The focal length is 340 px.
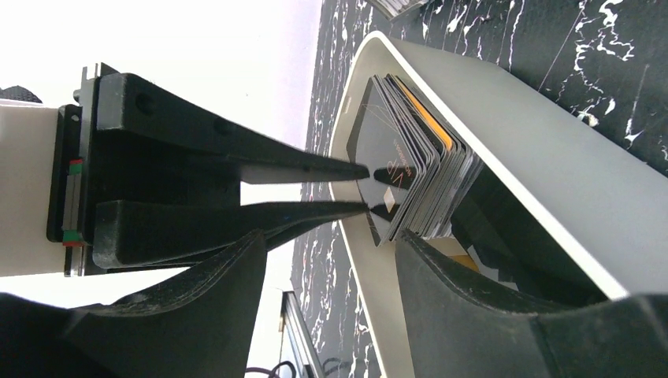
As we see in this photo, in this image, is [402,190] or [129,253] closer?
[129,253]

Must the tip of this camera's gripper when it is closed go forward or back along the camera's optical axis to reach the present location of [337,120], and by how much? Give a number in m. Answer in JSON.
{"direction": "forward", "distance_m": 0.080}

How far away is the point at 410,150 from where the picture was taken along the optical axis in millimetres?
153

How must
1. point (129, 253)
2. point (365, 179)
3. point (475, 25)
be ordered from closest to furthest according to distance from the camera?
point (129, 253) < point (365, 179) < point (475, 25)

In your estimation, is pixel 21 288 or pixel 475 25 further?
pixel 21 288

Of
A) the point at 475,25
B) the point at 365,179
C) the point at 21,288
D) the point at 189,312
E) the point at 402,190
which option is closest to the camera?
the point at 189,312

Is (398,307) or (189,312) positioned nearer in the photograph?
(189,312)

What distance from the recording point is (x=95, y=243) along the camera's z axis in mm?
111

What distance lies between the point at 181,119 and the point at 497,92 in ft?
0.43

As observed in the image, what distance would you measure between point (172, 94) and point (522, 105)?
14.3cm

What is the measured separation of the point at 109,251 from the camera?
0.355 feet

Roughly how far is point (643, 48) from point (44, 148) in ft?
0.72

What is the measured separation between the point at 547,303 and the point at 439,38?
9.46 inches

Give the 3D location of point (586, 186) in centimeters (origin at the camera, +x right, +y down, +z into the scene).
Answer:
(7.1, -0.2, 9.6)

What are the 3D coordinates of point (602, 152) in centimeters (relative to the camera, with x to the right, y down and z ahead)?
(9.7, -1.5, 12.3)

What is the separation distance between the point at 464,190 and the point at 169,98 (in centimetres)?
13.3

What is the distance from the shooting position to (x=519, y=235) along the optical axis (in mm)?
128

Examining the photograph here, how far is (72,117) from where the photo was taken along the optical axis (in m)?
0.12

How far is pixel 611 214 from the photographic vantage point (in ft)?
0.28

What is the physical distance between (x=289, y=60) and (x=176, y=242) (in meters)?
0.60

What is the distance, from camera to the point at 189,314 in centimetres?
7.1

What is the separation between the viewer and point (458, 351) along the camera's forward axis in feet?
0.25

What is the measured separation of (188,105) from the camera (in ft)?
0.45

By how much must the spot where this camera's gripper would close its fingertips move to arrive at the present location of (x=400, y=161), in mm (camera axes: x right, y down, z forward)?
(32, -33, 9)

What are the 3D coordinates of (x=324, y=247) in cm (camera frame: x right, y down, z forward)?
(-1.6, 8.3, 51.5)

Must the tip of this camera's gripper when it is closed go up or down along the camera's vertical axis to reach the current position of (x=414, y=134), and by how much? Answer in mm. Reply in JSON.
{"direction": "up", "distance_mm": 46}

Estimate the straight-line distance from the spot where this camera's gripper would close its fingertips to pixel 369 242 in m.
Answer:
0.05
